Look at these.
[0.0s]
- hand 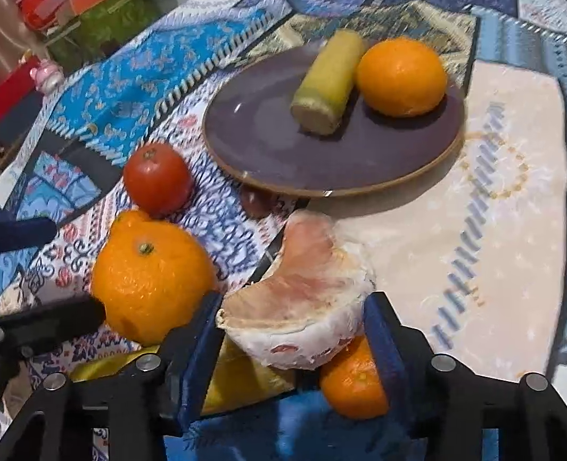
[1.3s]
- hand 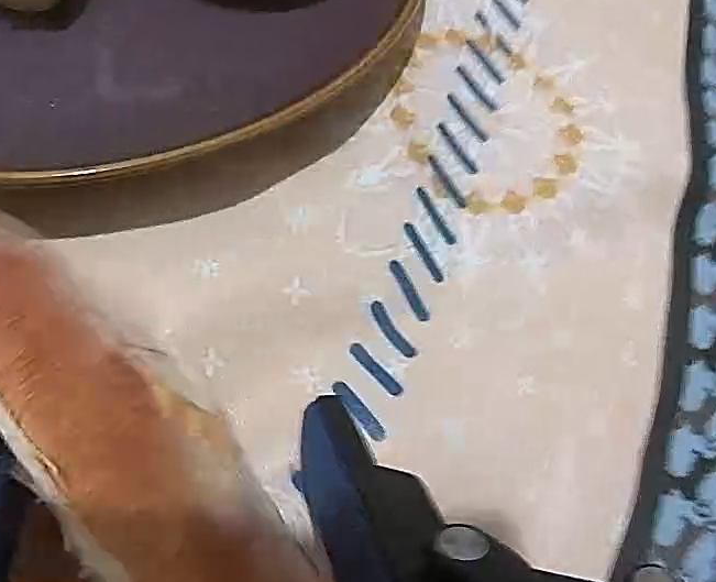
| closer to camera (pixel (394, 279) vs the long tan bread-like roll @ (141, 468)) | long tan bread-like roll @ (141, 468) |
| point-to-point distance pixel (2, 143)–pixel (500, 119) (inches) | 4.8 |
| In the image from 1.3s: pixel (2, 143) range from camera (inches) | 5.0 |
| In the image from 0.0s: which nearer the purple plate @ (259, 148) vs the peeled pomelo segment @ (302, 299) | peeled pomelo segment |
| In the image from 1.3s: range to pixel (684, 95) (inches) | 7.3 |
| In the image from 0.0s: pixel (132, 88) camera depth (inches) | 12.0 |
